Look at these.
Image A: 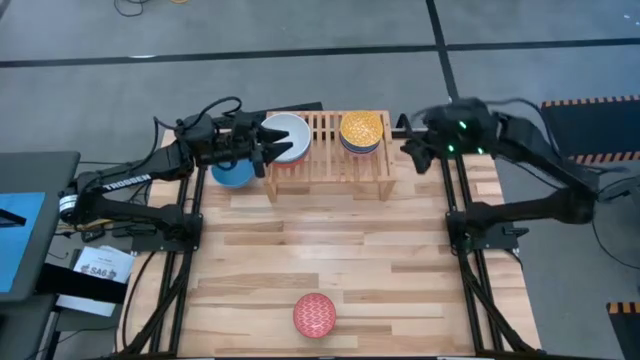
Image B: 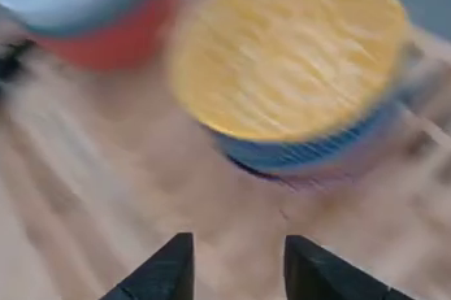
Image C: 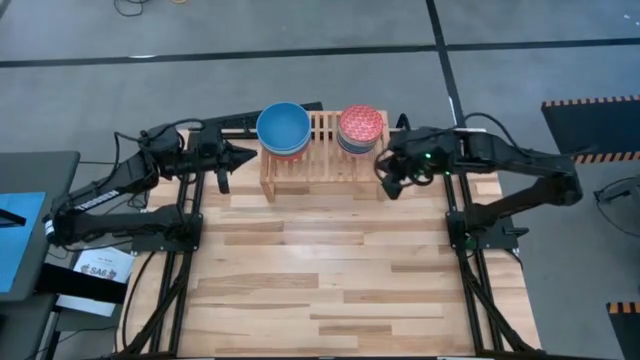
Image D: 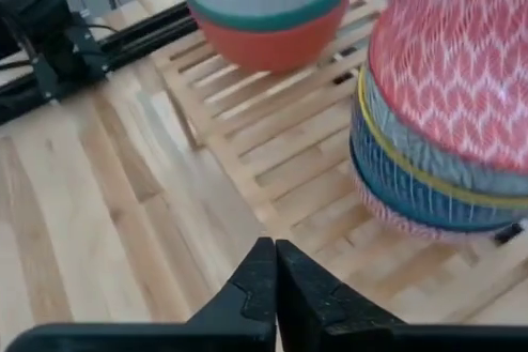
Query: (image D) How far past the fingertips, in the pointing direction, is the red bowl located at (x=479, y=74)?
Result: 62 millimetres
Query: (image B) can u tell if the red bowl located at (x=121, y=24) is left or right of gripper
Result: left
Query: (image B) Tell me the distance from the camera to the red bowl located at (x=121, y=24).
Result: 323 millimetres
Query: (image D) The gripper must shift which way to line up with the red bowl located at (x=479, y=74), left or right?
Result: right
